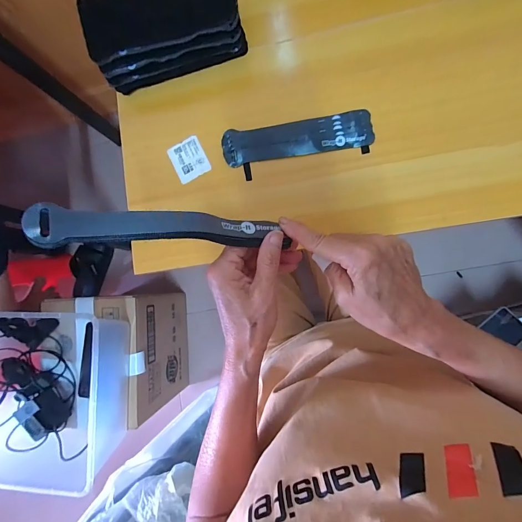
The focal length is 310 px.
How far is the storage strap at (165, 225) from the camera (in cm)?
25.0
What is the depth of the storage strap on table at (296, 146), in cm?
42.3
